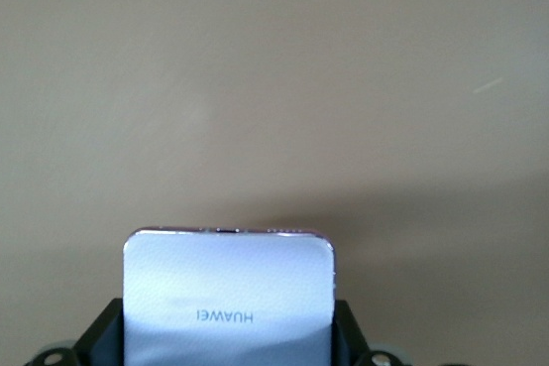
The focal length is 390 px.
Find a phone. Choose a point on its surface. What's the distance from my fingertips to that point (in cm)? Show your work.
Where the fingertips would meet: at (232, 313), depth ≈ 16.4 cm
Phone: at (228, 306), depth ≈ 13.5 cm
Forward = object depth − fingertip depth = 13.5 − 16.4 = -2.9 cm
Right of the fingertips ≈ 0.0 cm
Down from the fingertips ≈ -1.3 cm
Distance = √(forward² + right² + down²) = √((-2.9)² + 0.0² + (-1.3)²) = 3.2 cm
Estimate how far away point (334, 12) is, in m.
0.264
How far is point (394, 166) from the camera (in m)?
0.267
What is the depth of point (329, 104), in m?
0.265
